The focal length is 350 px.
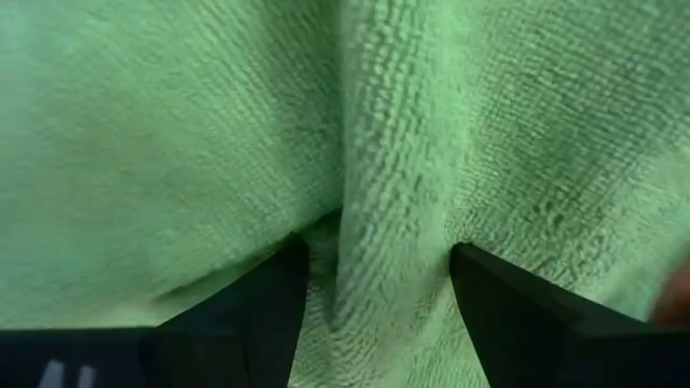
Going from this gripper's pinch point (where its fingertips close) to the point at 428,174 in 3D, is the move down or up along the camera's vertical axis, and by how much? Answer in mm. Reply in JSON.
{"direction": "up", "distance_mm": 24}

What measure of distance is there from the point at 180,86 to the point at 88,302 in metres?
0.072

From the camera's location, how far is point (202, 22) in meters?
0.076

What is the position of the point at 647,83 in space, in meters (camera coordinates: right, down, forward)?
(0.075, -0.028, 0.086)

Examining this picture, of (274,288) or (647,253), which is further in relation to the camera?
(647,253)

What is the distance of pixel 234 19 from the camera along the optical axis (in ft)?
0.250

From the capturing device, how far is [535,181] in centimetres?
9.7

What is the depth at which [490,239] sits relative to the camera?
4.01 inches

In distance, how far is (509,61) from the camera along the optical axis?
0.283 feet

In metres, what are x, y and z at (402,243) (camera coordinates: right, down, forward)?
(0.015, 0.012, 0.091)

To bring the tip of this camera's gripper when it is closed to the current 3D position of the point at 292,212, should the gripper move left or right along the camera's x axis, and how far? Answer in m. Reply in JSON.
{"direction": "left", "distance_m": 0.025}

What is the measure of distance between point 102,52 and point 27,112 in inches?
0.92

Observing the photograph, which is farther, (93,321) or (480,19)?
(93,321)

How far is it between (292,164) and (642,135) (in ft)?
0.300

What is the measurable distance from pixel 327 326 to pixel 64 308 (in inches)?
3.08

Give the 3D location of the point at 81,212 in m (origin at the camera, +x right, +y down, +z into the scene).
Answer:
(-0.070, 0.005, 0.091)

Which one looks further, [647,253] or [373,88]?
[647,253]

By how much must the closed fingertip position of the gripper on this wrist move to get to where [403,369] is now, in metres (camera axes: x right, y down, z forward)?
(0.008, 0.038, 0.004)

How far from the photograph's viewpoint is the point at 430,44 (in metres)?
0.074

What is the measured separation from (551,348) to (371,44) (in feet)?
0.219

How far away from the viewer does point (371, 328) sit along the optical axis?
10.0 centimetres

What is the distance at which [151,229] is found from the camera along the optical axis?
3.72 inches

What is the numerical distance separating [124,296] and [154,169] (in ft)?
0.141

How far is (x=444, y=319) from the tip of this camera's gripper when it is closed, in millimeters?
29

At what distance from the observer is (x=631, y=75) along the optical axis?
0.086 meters
